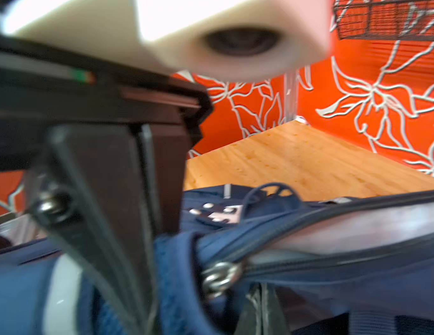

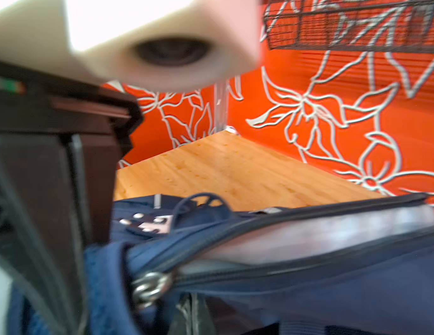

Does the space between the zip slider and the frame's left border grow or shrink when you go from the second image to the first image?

Grow

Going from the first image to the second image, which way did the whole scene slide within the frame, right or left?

Left

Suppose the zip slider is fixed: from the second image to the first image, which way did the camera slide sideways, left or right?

Left

